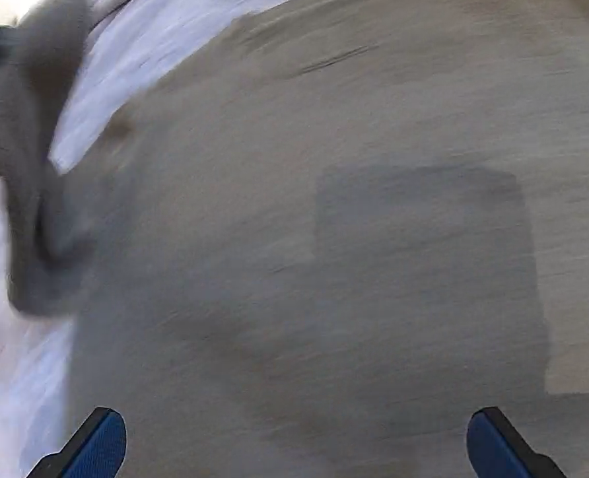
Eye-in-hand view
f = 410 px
Query: How far is the grey-brown sweater seen at (x=371, y=307) located from the point at (x=491, y=190), in cm?
Result: ~8.3 centimetres.
Query: distance from the point at (x=103, y=290) to the point at (x=426, y=362), in cm?
Result: ~23.3 centimetres.
Query: How far is the point at (x=144, y=240) to the point at (x=135, y=318), in cm?
Result: ~5.8 centimetres.
Query: Which is the more faraway one, the grey-brown sweater seen at (x=371, y=307) or the point at (x=103, y=290)?
Result: The point at (x=103, y=290).
Query: The point at (x=458, y=257) and the point at (x=89, y=395): which of them is farther from the lens?
Result: The point at (x=89, y=395).
Query: the camera and the point at (x=135, y=318) less than 16 centimetres apart?
Result: No.
